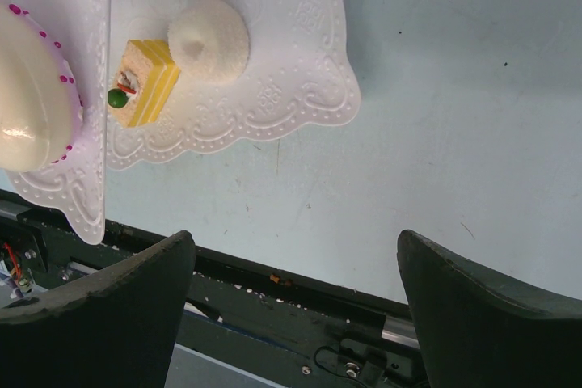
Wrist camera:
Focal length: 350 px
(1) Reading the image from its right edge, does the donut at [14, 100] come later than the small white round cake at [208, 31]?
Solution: yes
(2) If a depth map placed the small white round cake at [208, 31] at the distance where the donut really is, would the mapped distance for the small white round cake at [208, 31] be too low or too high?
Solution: too low
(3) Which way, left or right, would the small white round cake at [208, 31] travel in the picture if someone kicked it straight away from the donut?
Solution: right
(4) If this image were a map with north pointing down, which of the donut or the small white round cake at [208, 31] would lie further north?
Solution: the donut
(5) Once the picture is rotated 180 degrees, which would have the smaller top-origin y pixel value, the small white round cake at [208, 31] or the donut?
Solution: the donut
